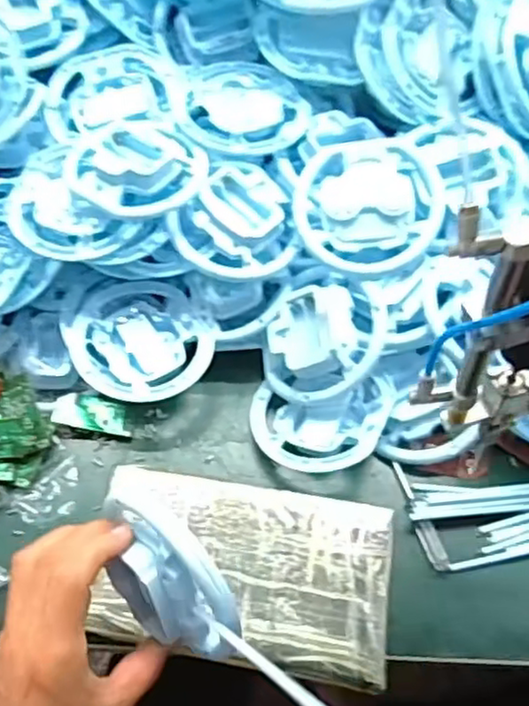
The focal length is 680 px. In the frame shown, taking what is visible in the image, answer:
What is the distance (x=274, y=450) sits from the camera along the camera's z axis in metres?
0.496

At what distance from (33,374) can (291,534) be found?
231 mm

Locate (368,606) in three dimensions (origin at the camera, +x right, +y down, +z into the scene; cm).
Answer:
(6.8, 16.6, 43.0)

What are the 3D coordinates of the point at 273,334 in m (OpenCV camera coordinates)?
(0.005, -0.011, 0.520)

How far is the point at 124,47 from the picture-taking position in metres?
0.593

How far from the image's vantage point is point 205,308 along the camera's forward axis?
0.538 meters

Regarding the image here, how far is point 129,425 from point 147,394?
1.74 inches

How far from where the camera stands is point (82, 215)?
20.31 inches

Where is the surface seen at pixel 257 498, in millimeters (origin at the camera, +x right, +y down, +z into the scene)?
(-5, 104, 470)

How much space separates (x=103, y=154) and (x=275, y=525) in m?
0.295

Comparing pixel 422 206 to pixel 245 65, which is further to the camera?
pixel 245 65

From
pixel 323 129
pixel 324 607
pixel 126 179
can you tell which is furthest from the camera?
pixel 323 129

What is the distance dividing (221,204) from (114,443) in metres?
0.197

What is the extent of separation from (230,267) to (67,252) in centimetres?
12.1

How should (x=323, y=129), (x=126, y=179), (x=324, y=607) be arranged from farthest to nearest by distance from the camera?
(x=323, y=129) > (x=126, y=179) > (x=324, y=607)

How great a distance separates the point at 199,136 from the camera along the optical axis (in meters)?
0.543

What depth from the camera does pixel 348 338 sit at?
49.7 cm

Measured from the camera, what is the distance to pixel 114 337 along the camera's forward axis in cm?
53.0

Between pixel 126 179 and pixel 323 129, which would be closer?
pixel 126 179

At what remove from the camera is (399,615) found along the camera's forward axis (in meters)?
0.447

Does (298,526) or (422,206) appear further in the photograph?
(422,206)

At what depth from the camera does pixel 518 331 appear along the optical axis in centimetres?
32.3

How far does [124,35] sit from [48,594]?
476mm
